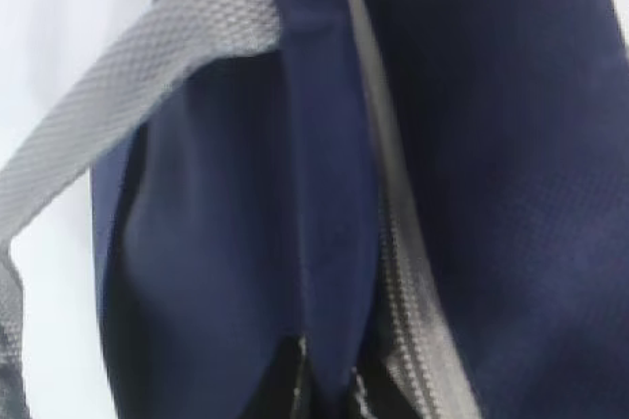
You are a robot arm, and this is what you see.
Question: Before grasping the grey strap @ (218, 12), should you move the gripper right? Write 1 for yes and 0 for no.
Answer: 0

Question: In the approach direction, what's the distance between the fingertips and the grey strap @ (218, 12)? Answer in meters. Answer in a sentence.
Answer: To be level with the grey strap @ (218, 12), the gripper must still advance 0.037 m.

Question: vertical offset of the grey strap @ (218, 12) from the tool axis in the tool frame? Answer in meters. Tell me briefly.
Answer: Move 0.062 m up.

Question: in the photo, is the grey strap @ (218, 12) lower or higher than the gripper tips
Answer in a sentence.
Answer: The grey strap @ (218, 12) is higher in the photo.

